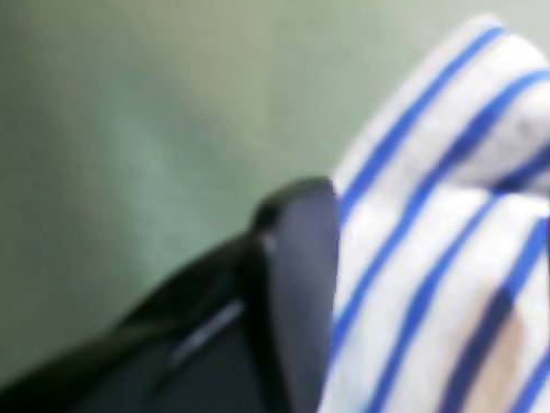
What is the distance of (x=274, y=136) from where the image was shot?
6.94 inches

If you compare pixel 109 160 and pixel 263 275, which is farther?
pixel 109 160

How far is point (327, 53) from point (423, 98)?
0.032 metres

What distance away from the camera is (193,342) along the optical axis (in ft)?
0.264

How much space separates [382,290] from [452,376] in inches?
1.15

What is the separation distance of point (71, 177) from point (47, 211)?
1.0 centimetres

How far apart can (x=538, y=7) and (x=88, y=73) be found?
13.7 centimetres

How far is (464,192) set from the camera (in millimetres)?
165

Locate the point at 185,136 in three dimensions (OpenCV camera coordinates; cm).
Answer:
(-2.2, -1.8, 17.7)

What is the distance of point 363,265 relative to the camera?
0.522ft

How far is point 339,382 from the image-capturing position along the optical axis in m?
0.149

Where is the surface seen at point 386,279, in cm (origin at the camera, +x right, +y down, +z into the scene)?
(2.9, 1.9, 15.7)

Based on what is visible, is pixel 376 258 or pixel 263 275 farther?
pixel 376 258

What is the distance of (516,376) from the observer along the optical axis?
146 mm

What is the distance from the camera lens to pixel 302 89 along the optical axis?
182 millimetres

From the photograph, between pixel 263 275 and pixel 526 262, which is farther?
pixel 526 262

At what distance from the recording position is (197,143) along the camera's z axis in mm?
176

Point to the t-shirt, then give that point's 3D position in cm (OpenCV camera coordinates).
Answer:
(450, 140), at (4.9, -1.9, 16.6)
